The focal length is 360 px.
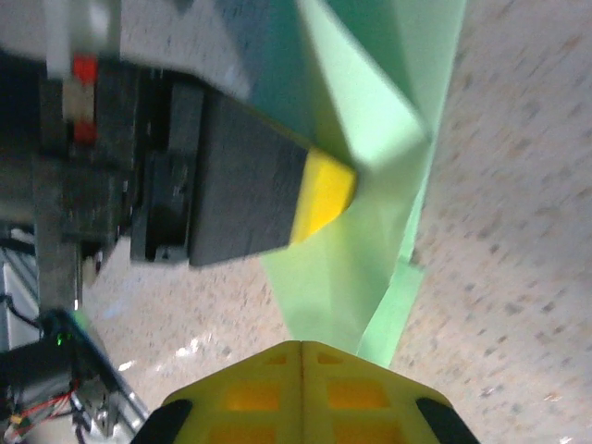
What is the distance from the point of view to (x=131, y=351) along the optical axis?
1.058ft

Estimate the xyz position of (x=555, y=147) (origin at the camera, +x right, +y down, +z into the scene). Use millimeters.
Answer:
(78, -24, 108)

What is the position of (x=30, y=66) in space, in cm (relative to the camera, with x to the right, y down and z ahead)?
(-7.8, -4.7, 10.5)

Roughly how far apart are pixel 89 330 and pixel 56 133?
369 millimetres

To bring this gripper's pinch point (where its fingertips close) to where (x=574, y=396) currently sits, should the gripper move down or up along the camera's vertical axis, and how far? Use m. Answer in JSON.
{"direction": "down", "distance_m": 0.020}

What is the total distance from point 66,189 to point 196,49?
6.11 inches

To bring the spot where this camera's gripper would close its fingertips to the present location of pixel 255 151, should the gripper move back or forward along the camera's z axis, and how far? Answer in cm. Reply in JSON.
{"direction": "forward", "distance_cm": 2.1}

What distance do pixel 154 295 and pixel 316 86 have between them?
20.6 cm

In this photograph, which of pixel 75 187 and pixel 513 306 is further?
pixel 513 306

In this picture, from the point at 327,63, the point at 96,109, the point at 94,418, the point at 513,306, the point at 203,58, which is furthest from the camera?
the point at 94,418

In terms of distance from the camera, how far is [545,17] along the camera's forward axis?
0.106m

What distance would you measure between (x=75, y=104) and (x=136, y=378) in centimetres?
30.8

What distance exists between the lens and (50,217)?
8.7 centimetres

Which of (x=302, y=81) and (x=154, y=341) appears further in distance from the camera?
(x=154, y=341)

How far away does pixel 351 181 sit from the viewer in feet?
0.480

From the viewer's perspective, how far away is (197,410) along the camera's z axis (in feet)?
0.198

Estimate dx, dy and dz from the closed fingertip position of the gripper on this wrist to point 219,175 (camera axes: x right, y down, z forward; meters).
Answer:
(-0.026, -0.050, 0.021)

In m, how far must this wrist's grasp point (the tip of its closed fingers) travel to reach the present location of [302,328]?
0.094

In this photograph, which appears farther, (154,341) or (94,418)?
(94,418)

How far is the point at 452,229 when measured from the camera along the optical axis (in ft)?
0.430

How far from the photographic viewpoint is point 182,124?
109 millimetres

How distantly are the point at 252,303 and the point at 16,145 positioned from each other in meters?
0.139

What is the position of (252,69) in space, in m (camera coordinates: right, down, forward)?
(-0.023, -0.079, 0.183)

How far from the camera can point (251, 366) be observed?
7.6 centimetres

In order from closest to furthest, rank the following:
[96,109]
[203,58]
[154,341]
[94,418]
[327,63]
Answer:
1. [96,109]
2. [327,63]
3. [203,58]
4. [154,341]
5. [94,418]

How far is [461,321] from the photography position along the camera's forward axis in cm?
13.4

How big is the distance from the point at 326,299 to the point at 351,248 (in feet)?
0.097
